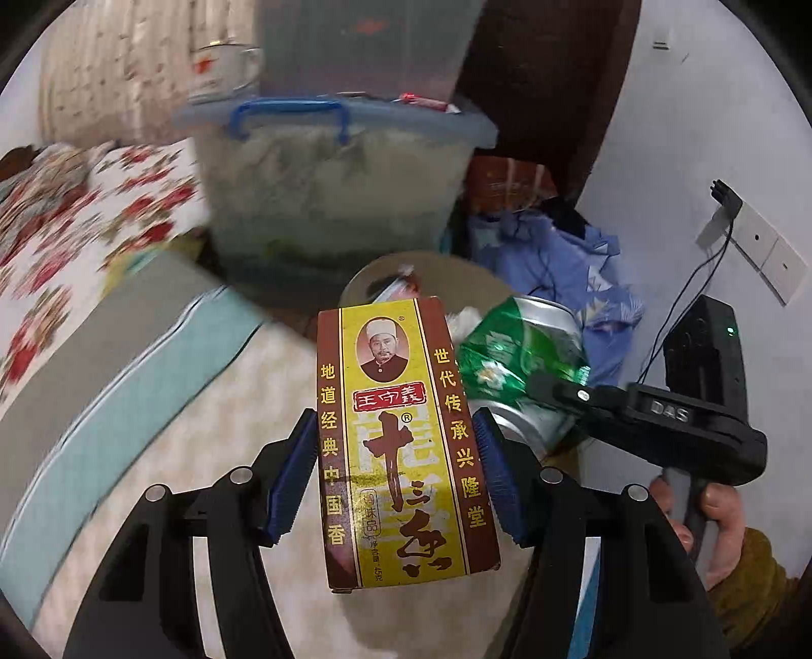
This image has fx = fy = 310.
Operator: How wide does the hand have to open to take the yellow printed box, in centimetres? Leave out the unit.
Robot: 6
